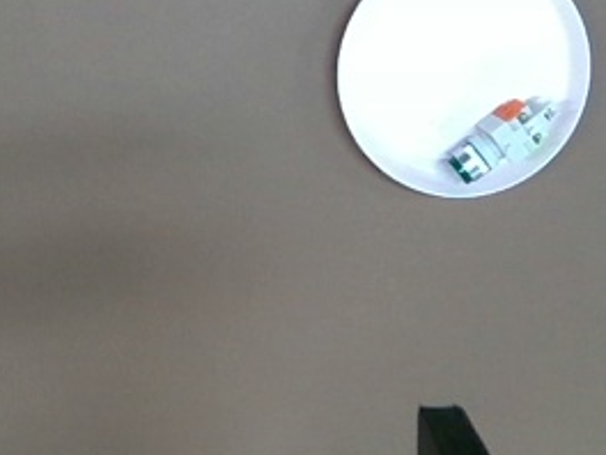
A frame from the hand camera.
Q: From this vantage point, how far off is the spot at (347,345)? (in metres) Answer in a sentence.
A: The spot at (347,345) appears at a camera distance of 0.717 m.
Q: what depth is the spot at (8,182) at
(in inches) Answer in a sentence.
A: The spot at (8,182) lies at roughly 25.8 in from the camera.
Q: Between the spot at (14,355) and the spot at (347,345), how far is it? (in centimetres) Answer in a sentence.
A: As the crow flies, the spot at (347,345) to the spot at (14,355) is 25.9 cm.
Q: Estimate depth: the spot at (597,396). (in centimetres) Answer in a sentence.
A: The distance from the camera to the spot at (597,396) is 75.0 cm.
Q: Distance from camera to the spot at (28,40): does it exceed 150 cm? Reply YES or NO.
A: NO.
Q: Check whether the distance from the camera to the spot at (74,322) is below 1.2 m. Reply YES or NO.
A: YES.
